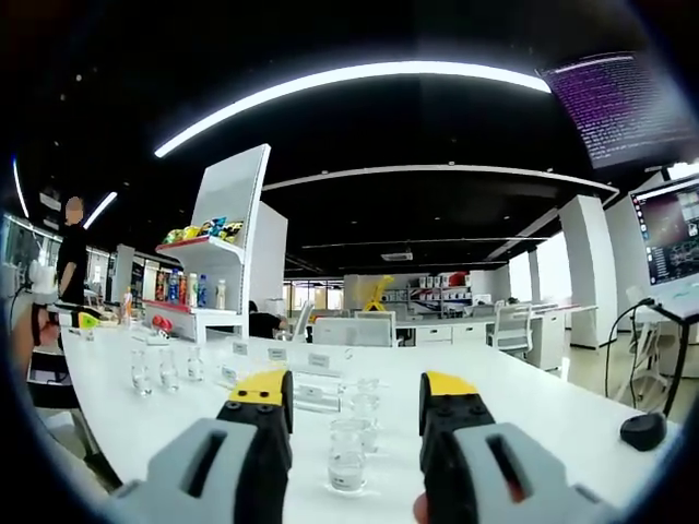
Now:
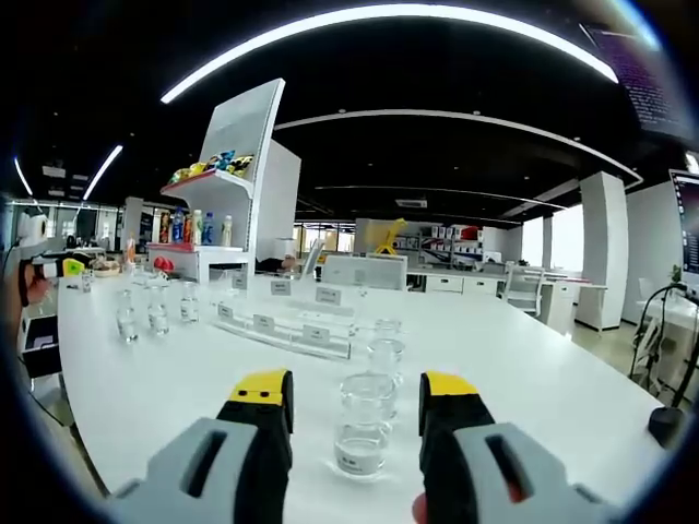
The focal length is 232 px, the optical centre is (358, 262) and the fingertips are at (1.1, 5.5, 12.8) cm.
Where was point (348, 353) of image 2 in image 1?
[339, 406]
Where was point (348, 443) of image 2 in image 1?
[338, 467]
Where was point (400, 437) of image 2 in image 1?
[378, 464]
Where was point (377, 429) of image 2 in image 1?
[360, 457]
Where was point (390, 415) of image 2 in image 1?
[372, 450]
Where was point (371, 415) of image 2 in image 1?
[357, 446]
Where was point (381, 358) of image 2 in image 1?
[362, 408]
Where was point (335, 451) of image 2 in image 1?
[328, 474]
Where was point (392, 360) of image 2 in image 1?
[369, 409]
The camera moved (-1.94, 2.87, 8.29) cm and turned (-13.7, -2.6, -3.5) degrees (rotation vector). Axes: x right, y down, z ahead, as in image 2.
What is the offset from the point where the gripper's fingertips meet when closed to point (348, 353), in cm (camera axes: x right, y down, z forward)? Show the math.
Same point in image 1: (339, 406)
Lens distortion: too large to triangulate
Depth by eye ≈ 37.5 cm
Right of the camera ≈ -1.7 cm
Down from the camera ≈ 15.5 cm
From the fingertips = (right, down, depth) - fingertips = (-1.7, 15.5, 37.5) - (1.1, 5.5, 12.8) = (-2.8, 10.0, 24.7) cm
Would the fingertips close on that exact spot? no
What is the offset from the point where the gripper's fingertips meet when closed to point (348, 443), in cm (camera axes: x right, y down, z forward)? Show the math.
Same point in image 1: (338, 467)
Lens distortion: too large to triangulate
Depth by eye ≈ 13.4 cm
Right of the camera ≈ -0.8 cm
Down from the camera ≈ 13.6 cm
From the fingertips = (right, down, depth) - fingertips = (-0.8, 13.6, 13.4) - (1.1, 5.5, 12.8) = (-1.9, 8.1, 0.6) cm
Would the fingertips close on that exact spot? no
